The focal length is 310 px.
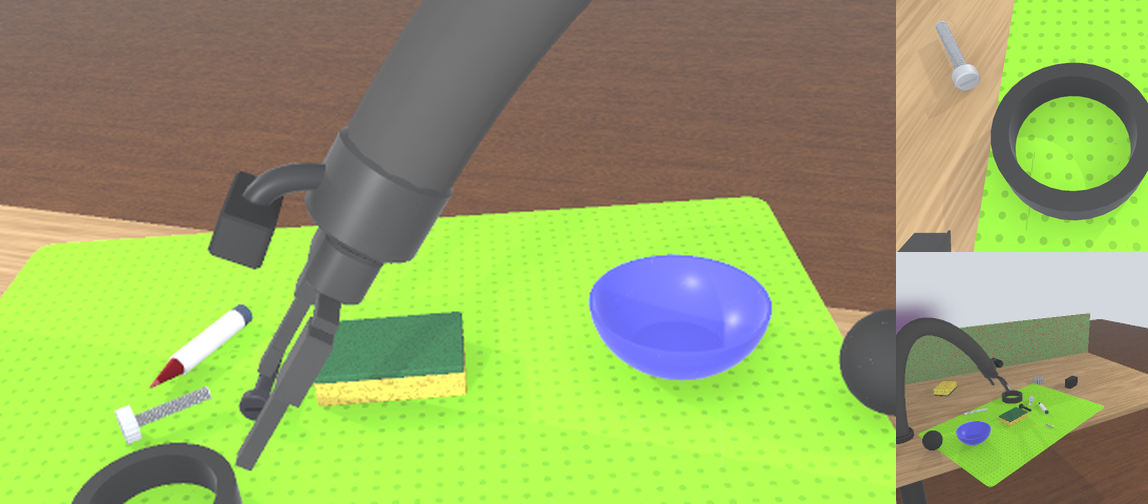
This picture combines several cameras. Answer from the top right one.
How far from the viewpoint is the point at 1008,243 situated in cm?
18.2

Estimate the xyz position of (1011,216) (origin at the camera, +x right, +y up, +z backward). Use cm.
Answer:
(-0.6, -5.5, -18.9)

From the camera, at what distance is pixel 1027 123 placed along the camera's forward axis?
21.7cm

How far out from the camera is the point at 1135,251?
169mm

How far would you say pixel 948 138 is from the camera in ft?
0.726

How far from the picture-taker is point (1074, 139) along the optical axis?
0.206 metres

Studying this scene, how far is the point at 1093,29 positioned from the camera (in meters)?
0.247

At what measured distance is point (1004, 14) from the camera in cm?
27.0

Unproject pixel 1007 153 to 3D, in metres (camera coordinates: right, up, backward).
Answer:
(-0.008, -0.016, -0.182)

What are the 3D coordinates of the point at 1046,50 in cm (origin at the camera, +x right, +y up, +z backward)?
(2.0, 6.0, -24.4)

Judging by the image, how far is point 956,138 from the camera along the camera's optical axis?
22.0 cm

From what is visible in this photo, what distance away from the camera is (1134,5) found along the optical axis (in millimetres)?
253
